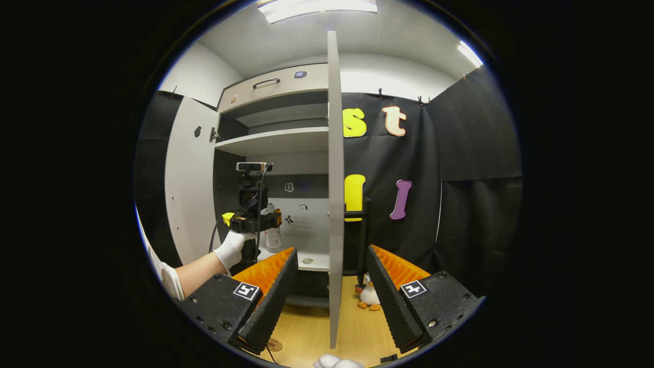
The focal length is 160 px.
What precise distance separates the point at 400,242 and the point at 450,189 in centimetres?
55.9

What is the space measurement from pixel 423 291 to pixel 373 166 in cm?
91.4

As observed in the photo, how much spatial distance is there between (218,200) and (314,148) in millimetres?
463

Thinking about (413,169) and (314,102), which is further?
(413,169)

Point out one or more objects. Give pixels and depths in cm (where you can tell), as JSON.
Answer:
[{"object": "small round disc", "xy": [308, 261], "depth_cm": 49.6}, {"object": "round brown coaster", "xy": [274, 345]}, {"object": "black stand", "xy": [363, 235]}, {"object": "plush toy", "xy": [368, 295], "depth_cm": 49.4}, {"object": "bottle", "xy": [273, 236], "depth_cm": 54.3}]

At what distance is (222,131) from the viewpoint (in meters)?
0.470

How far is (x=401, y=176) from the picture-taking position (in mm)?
906

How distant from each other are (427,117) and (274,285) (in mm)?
1340

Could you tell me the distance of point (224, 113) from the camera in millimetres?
423

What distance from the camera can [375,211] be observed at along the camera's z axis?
36.84 inches

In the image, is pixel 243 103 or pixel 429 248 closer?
pixel 243 103

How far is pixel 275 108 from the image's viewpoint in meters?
0.486

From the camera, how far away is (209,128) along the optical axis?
1.267ft

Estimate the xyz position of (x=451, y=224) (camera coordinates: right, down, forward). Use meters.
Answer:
(0.869, 0.220, 0.775)

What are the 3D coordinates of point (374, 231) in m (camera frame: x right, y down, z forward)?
(0.309, 0.262, 0.954)

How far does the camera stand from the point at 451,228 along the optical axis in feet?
2.549

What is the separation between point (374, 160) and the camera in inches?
35.30

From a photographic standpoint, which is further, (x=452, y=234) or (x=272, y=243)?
(x=452, y=234)
